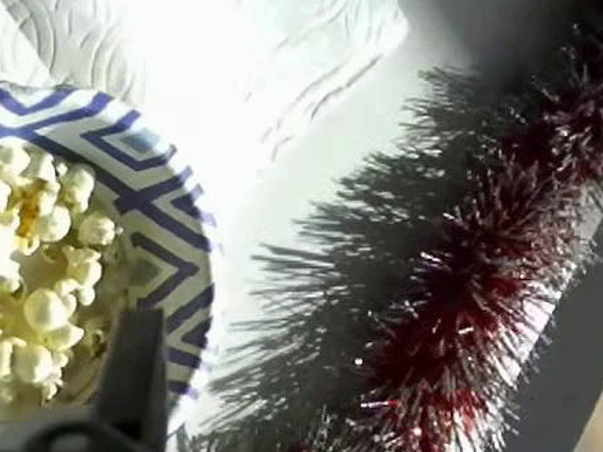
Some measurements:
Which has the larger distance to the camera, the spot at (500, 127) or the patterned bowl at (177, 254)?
spot at (500, 127)
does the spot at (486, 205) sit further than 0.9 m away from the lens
no
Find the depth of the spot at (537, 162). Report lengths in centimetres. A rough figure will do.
54
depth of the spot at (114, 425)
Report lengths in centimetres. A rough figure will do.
12
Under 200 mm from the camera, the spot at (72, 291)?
no
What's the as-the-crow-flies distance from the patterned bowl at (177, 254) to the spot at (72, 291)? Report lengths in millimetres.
42
